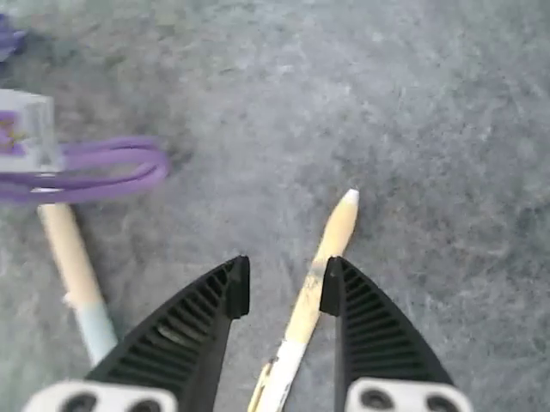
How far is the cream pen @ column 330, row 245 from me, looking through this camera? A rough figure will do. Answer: 0.17 meters
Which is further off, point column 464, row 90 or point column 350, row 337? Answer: point column 464, row 90
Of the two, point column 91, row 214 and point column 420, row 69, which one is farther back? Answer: point column 91, row 214
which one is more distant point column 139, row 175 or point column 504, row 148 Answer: point column 139, row 175
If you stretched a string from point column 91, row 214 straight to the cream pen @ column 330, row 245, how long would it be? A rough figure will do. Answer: 0.13 meters
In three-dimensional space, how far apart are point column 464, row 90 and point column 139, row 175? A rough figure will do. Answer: 0.16 meters
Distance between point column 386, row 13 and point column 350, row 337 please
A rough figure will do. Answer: 0.15 meters
